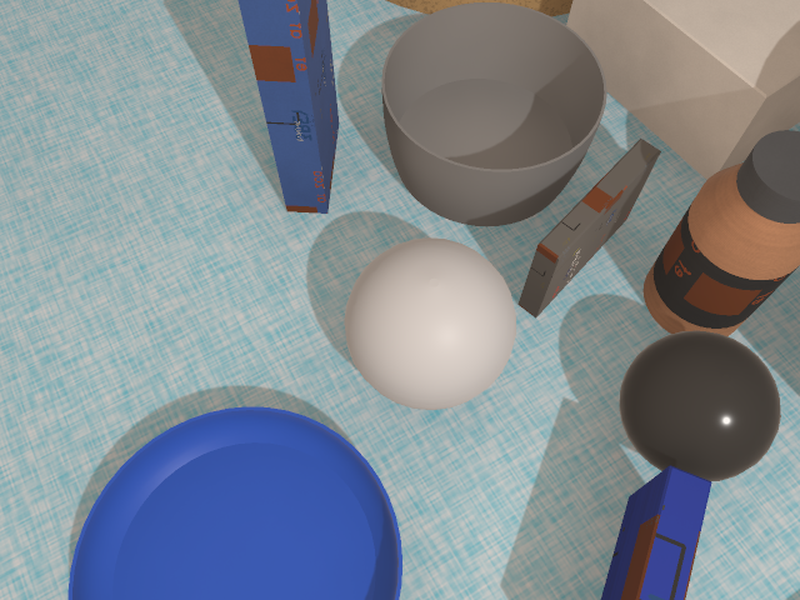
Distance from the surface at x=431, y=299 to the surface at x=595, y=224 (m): 0.082
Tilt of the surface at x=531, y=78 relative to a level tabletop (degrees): 80
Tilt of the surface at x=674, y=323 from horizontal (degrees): 90
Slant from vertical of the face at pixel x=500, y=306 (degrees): 41
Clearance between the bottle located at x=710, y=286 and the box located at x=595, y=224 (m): 0.023
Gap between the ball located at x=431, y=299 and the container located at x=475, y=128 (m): 0.032
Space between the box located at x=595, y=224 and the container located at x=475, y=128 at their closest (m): 0.017
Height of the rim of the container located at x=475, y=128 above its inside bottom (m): 0.044
